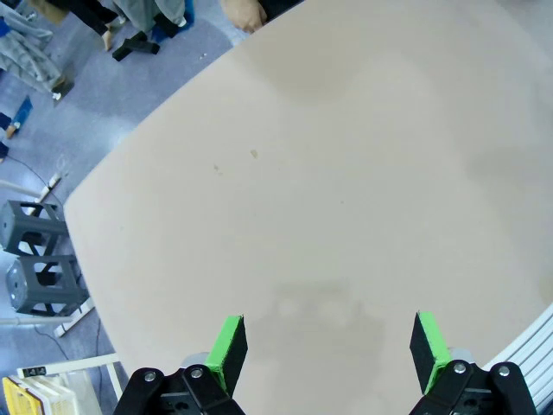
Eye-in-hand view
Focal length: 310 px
**Question:** distance camera point (397,270)
(in centimeters) Roughly is fine. Number only.
**Answer:** 34

**Question:** Calculate the distance from point (6,225) to point (372,13). (in centimeters) Roughly is fine. Number only.
**Answer:** 199

**Question:** Can you measure point (397,270) to point (335,142), in centimeters? Roughly is fine. Number only.
**Answer:** 18

**Question:** Give the 3D distance separating point (546,208) and point (171,242). (in centimeters) Roughly is fine. Number only.
**Answer:** 52

